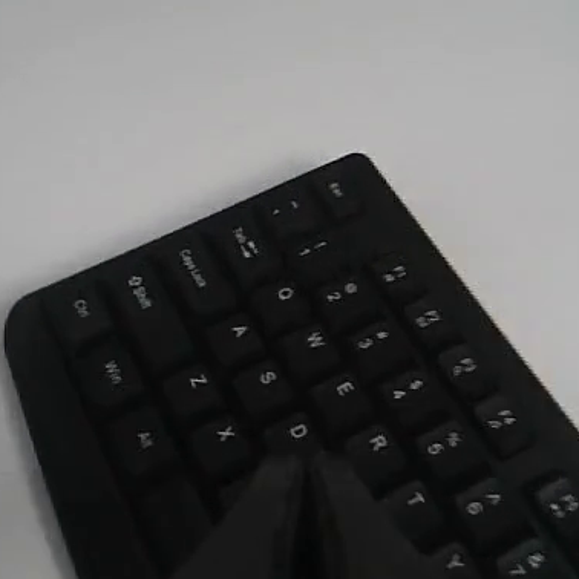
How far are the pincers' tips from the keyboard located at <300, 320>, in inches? Approx. 4.9 inches
